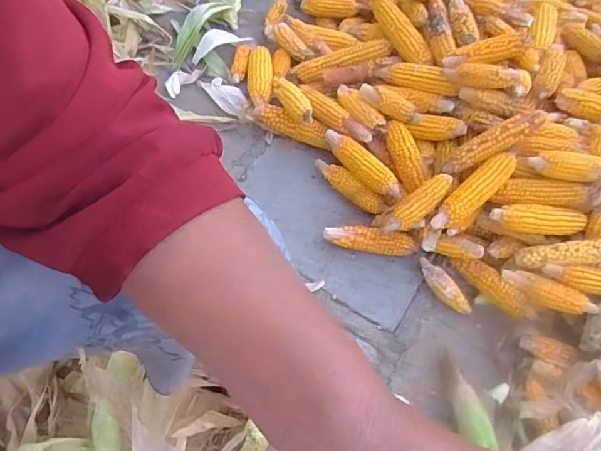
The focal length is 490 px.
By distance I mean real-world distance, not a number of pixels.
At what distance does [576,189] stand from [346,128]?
399 mm

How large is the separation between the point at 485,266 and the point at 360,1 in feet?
2.048

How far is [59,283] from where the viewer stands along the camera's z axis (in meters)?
0.307

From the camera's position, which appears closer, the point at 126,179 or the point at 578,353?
the point at 126,179

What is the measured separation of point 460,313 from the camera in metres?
0.848

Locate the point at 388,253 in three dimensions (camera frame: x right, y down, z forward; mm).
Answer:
(153, 49, 859)

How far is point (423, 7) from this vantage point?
99.2 cm

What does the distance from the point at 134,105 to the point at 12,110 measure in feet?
0.192

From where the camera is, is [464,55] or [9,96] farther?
[464,55]

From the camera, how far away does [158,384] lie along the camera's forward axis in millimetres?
414

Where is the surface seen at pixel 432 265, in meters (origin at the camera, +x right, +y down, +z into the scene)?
(0.225, 0.069, 0.851)

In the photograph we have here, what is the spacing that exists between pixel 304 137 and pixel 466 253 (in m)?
0.367

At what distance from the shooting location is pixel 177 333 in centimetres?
23.9

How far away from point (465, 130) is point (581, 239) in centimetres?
26.8

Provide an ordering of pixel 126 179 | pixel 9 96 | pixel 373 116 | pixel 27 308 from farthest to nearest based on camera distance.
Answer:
1. pixel 373 116
2. pixel 27 308
3. pixel 126 179
4. pixel 9 96

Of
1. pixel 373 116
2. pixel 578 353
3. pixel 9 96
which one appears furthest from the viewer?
pixel 373 116

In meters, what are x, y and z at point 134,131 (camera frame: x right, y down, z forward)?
(-0.082, -0.047, 0.236)

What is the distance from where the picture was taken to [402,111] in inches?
35.42

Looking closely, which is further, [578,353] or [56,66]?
[578,353]

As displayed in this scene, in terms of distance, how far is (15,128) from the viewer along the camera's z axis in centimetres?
20.4

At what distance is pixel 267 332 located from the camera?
0.209 m

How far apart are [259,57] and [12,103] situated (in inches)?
33.64

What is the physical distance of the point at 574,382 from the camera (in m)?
0.790
